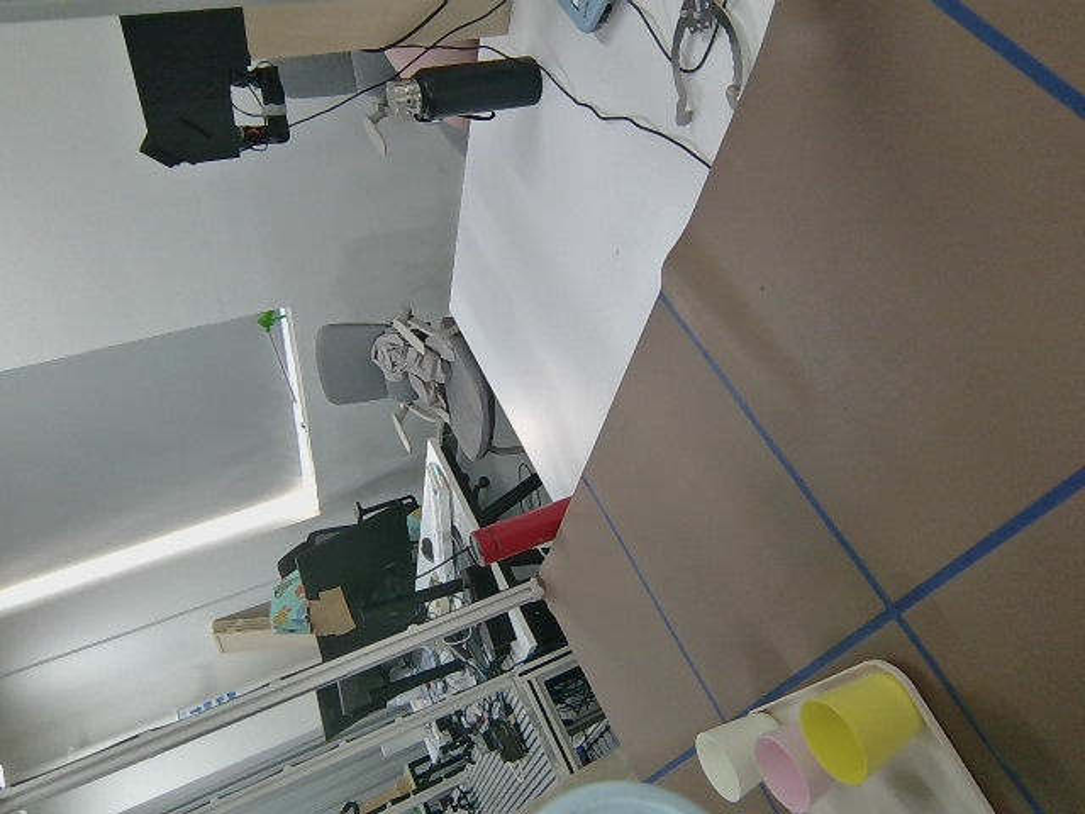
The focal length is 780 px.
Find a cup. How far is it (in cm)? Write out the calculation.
Position in the image: (865, 719)
Edge pixels: (813, 754), (911, 701)
Size in pixels = sqrt((911 - 813)^2 + (754 - 701)^2) = 111 px
Actual size: about 9.7 cm
Depth = focal length * actual size / size in pixels = 780 * 9.7 / 111 = 68.2 cm
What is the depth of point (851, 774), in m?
0.666
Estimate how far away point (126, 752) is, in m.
1.199
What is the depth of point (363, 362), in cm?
304.9
